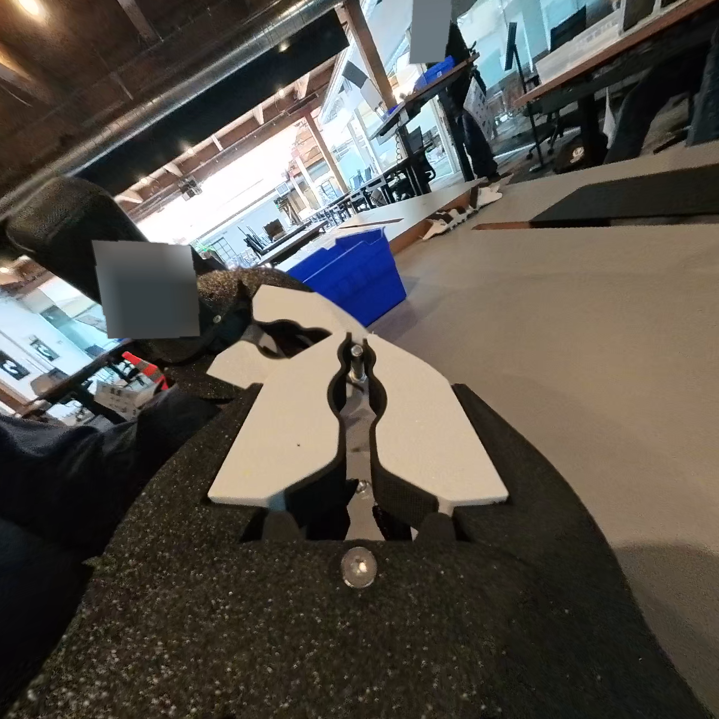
Operator: what is distance of pixel (134, 433) to the camera
A: 17.7 cm
B: 32.2 cm
C: 105.9 cm
D: 58.4 cm
Robot: B: 32.2 cm
Operator: How far do you reckon pixel (512, 444) is from pixel (134, 433)?
A: 37.6 cm
B: 21.3 cm
Robot: A: 37.6 cm
Operator: Find the distance between pixel (49, 632) and pixel (657, 174).
A: 108.9 cm
B: 167.6 cm
C: 70.7 cm
Robot: C: 70.7 cm
Operator: Given pixel (512, 444) and pixel (419, 238), return the one closer to the camera.
A: pixel (419, 238)
B: pixel (512, 444)
Robot: B: pixel (512, 444)
